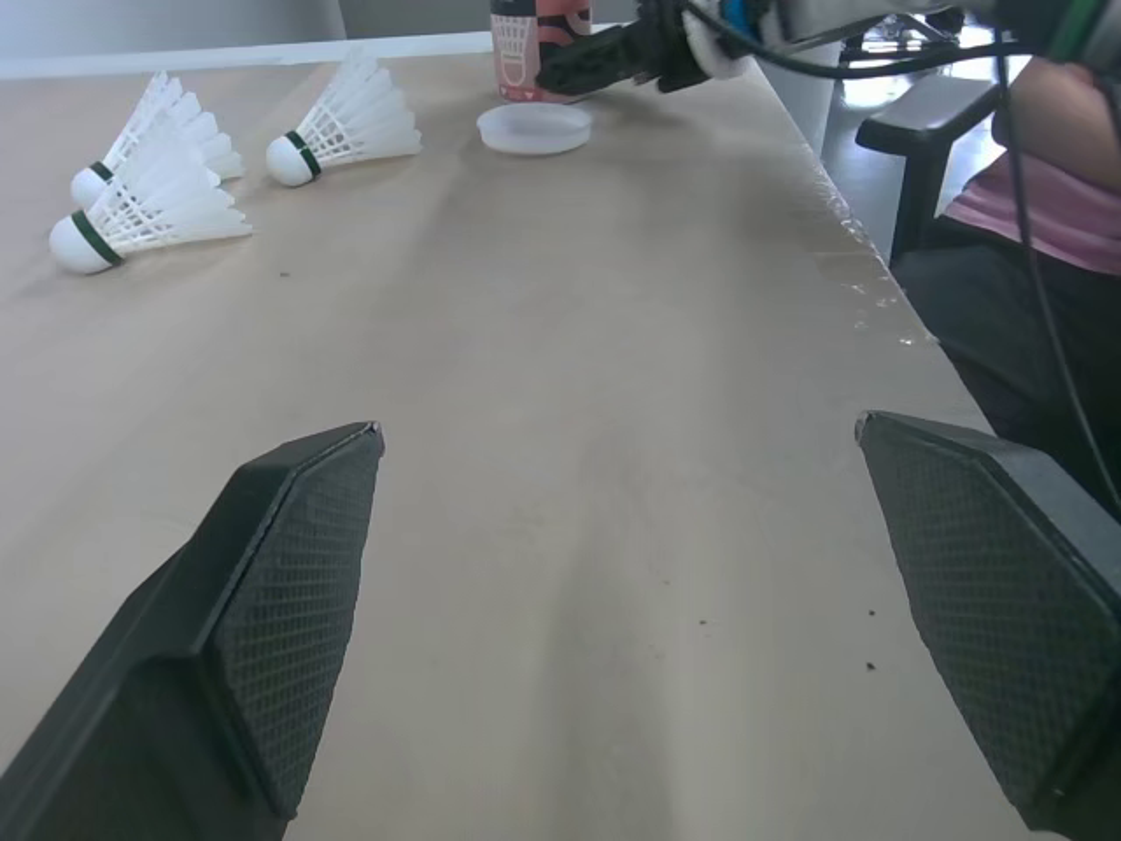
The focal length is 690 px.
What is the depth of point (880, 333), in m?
0.252
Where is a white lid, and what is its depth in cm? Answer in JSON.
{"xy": [531, 127], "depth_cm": 42.2}
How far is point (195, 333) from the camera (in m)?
0.272
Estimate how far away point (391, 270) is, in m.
0.302
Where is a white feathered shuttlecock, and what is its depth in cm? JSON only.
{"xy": [359, 121], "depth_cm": 37.5}
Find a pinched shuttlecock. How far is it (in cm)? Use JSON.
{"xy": [162, 202], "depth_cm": 30.5}
